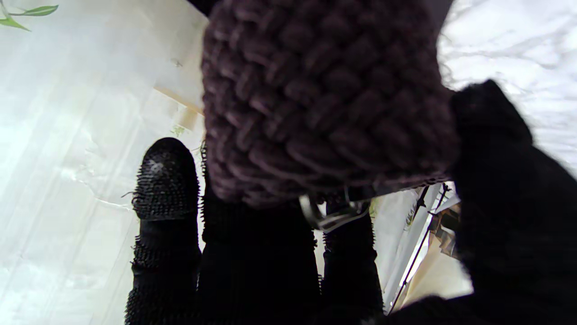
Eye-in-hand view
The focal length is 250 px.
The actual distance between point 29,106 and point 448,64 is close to 58.3cm.
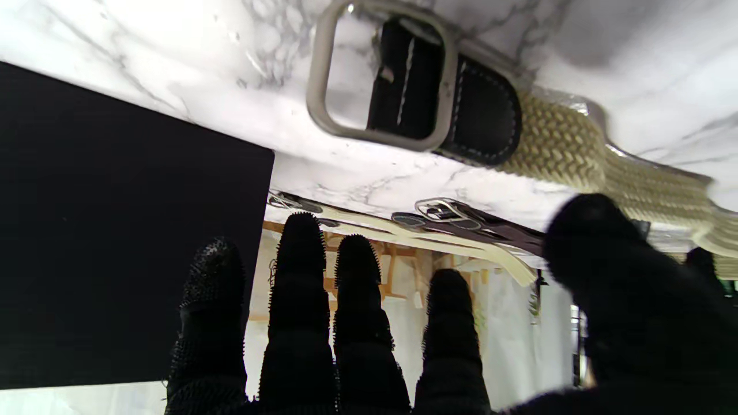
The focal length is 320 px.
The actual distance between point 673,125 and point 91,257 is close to 27.8cm.
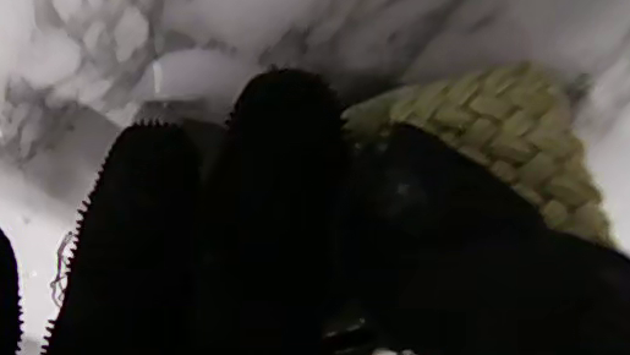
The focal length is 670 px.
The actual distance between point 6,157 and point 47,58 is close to 3.1cm.
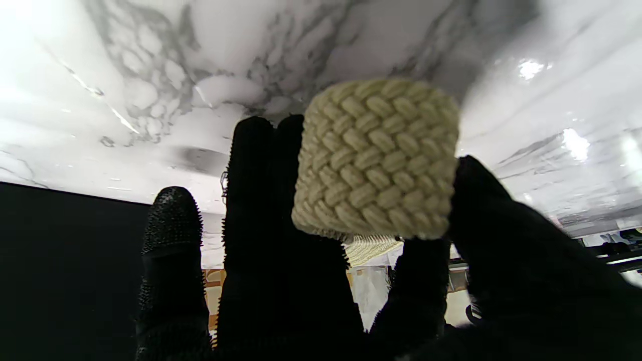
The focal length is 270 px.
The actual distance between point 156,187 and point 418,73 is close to 14.2cm.
